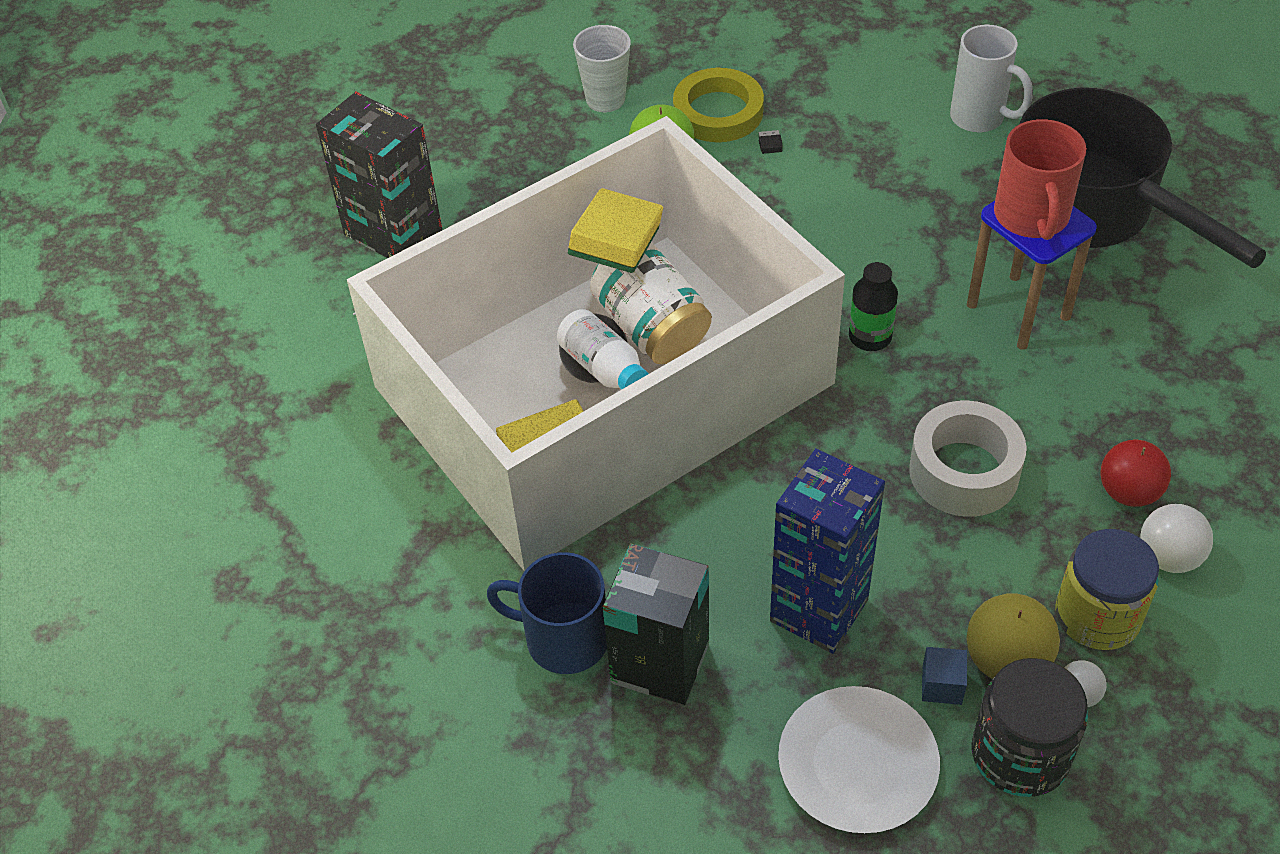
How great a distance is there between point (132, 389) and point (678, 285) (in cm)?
61.4

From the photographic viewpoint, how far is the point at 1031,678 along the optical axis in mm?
1376

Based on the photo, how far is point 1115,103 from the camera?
1.860m

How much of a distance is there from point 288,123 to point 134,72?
0.798 feet

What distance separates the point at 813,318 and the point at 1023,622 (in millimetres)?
372

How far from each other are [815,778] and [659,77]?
986mm

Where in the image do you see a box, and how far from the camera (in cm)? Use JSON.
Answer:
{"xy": [824, 549], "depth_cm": 139.3}

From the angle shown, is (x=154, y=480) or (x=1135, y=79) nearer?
(x=154, y=480)

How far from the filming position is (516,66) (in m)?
2.066

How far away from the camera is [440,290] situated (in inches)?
66.23

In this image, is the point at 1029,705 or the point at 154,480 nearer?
the point at 1029,705

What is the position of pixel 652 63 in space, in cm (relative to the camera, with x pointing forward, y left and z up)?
(206.0, -1.6, 46.9)

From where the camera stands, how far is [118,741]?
1.486m

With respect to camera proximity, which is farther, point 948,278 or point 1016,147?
point 948,278

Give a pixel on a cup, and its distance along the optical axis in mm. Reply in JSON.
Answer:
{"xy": [603, 65], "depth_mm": 1934}

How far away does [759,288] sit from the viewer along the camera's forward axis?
1.727m

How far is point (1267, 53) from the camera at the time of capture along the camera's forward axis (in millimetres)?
2028

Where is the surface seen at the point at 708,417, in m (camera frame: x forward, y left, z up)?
(1.607, -0.069, 0.010)

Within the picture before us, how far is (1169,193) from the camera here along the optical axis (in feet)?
5.700
